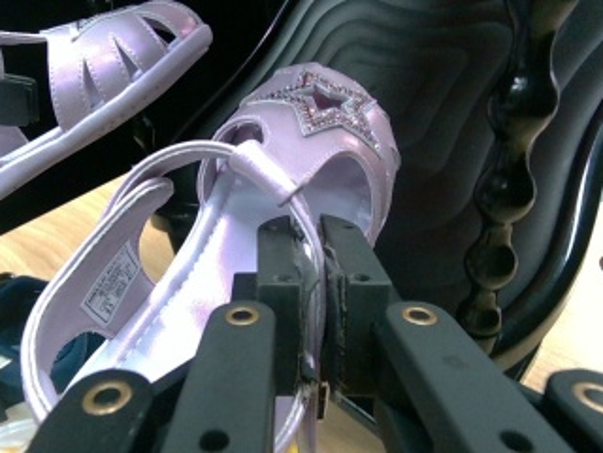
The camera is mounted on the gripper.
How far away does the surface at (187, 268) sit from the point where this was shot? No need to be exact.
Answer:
roughly 12 centimetres
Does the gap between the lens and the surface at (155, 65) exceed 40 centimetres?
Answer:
no
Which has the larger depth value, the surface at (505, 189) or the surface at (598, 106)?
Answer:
the surface at (598, 106)
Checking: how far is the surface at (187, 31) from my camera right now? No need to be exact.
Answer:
roughly 19 centimetres
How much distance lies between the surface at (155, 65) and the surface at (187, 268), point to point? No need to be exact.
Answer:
roughly 11 centimetres
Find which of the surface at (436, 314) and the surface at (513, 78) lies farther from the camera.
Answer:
the surface at (513, 78)
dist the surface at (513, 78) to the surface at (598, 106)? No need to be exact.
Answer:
roughly 13 centimetres
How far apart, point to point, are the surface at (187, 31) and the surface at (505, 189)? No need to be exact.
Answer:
roughly 15 centimetres
